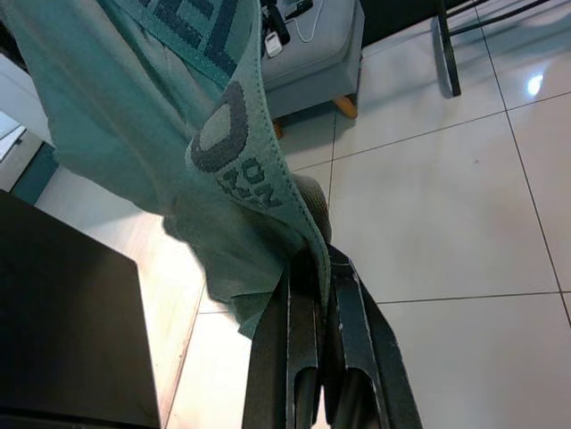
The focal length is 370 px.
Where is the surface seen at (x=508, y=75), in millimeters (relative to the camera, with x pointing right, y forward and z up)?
(644, 1035, 409)

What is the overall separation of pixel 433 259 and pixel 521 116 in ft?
1.53

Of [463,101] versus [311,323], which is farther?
[463,101]

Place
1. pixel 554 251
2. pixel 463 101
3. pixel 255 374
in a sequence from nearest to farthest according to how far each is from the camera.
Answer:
pixel 255 374 < pixel 554 251 < pixel 463 101

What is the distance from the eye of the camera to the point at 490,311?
798mm

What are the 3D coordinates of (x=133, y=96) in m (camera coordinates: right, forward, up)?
(-0.049, 0.114, 0.038)

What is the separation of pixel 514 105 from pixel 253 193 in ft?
3.75

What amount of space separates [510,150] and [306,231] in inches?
41.19

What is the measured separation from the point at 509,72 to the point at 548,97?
0.14 meters

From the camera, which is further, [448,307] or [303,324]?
[448,307]

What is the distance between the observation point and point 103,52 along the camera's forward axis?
11.0cm

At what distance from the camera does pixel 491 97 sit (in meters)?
1.02

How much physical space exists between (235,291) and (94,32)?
9.6 centimetres

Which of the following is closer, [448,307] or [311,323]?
[311,323]

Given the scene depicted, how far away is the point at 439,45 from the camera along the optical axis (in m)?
1.22

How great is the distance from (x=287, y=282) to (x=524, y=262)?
918 millimetres

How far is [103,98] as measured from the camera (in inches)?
4.57

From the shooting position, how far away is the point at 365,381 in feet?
0.21

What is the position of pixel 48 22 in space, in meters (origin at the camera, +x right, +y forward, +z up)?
(-0.071, 0.106, 0.058)

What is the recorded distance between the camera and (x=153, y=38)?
0.12 meters

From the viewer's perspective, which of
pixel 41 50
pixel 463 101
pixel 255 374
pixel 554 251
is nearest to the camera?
pixel 255 374

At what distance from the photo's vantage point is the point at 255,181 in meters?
0.07

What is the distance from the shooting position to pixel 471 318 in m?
0.81
